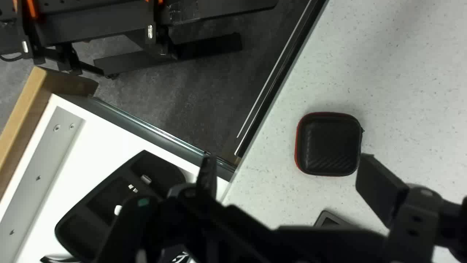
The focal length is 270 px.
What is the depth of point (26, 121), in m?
0.369
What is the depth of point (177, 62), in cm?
120.5
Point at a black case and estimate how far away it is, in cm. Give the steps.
Pixel: (330, 130)
Endpoints: (296, 141), (360, 146)
Apparent size = sqrt((360 - 296)**2 + (146 - 141)**2) = 64 px
Actual size ~ 7.0 cm
Distance from the camera = focal length * actual size / apparent size = 270 * 7.0 / 64 = 29.5 cm
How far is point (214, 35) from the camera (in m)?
1.202
